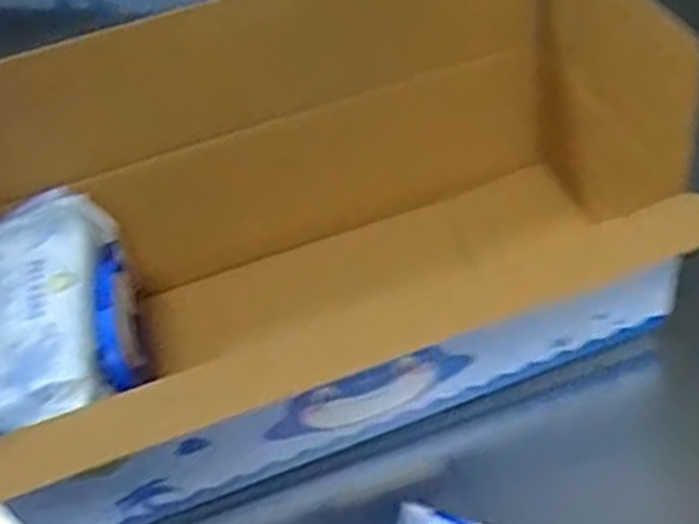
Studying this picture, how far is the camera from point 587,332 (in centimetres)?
54.3

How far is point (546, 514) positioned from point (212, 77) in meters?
0.399

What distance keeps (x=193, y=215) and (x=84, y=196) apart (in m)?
0.074

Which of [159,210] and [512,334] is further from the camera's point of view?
[159,210]

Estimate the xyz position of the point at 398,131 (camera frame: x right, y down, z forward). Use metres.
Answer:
(0.036, -0.094, 0.632)

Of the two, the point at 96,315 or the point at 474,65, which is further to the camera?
the point at 474,65

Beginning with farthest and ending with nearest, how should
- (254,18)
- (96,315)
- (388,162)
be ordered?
1. (388,162)
2. (254,18)
3. (96,315)

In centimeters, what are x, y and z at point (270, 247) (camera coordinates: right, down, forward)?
(-5.8, -1.1, 66.6)

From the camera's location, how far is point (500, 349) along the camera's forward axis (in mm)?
527

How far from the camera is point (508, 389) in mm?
552

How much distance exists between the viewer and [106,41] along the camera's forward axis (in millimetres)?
543

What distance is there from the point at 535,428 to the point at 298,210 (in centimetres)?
23.1

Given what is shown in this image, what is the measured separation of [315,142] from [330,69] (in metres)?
0.087

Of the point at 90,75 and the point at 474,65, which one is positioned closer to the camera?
the point at 90,75

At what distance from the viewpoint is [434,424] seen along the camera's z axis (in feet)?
1.824

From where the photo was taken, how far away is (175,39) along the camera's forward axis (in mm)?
566

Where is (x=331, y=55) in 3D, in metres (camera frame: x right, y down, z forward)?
(-0.013, -0.154, 0.655)

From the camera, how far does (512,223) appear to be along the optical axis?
665 mm

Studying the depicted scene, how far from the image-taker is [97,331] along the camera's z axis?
20.16 inches

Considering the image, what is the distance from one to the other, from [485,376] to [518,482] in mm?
132

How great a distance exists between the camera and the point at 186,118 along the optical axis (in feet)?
2.109

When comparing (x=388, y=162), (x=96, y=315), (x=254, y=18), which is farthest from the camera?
(x=388, y=162)

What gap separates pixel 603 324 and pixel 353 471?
18.4 cm
